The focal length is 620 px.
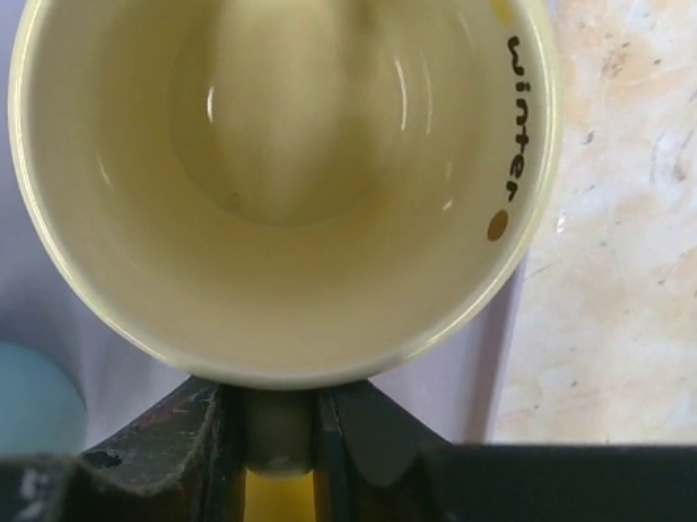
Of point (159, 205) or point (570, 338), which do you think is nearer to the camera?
point (159, 205)

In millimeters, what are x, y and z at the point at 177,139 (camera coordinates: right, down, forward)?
(-39, -28, 138)

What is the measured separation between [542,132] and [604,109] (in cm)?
10.6

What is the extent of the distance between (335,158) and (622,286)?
0.111m

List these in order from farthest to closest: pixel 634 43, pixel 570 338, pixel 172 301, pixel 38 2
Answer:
pixel 570 338 → pixel 634 43 → pixel 172 301 → pixel 38 2

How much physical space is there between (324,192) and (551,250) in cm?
8.7

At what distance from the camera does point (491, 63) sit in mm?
104

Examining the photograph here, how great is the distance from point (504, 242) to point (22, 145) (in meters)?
0.075

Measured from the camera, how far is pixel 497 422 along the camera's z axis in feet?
0.704

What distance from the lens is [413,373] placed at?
0.675 feet

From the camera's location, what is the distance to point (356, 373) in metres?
0.101

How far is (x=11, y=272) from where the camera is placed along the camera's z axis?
7.55 inches

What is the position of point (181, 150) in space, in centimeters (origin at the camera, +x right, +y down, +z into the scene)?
(-3.8, -2.6, 13.9)

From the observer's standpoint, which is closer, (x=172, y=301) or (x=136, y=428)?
(x=136, y=428)

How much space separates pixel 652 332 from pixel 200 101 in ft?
0.526

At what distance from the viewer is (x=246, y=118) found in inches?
5.62

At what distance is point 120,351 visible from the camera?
0.201 m

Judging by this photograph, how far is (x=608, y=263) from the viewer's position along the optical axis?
0.656 feet

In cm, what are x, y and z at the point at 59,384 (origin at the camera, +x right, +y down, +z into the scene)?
(-9.1, 3.9, 18.6)

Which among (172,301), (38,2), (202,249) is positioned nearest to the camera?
(38,2)

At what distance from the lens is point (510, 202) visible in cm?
10.0
